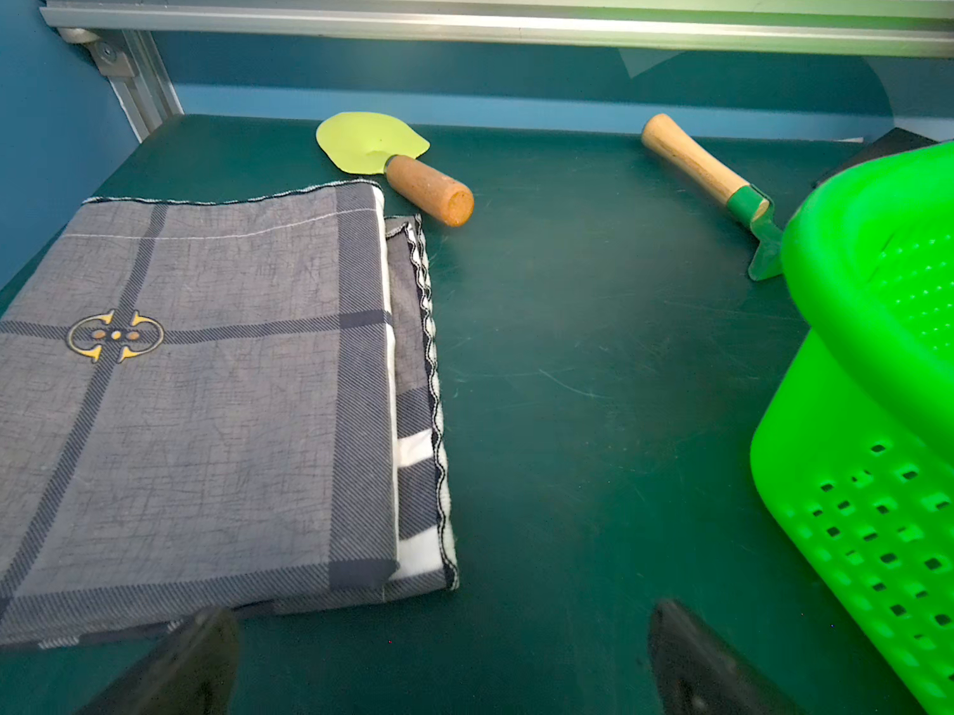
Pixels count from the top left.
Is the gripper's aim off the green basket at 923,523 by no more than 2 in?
No.

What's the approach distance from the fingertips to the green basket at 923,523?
1.2 cm.

